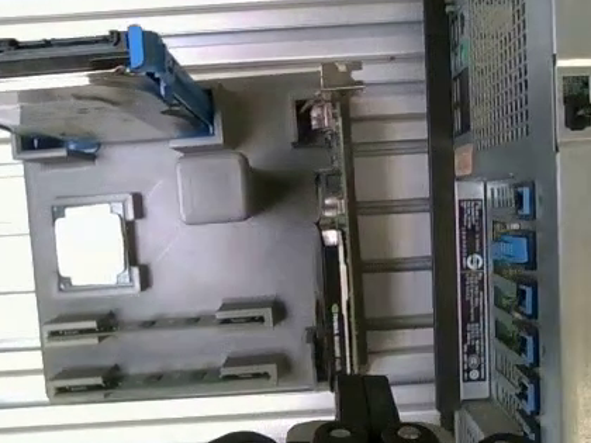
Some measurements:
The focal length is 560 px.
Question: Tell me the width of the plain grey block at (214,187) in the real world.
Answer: 3.0cm

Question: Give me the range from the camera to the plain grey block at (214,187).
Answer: 22.6cm

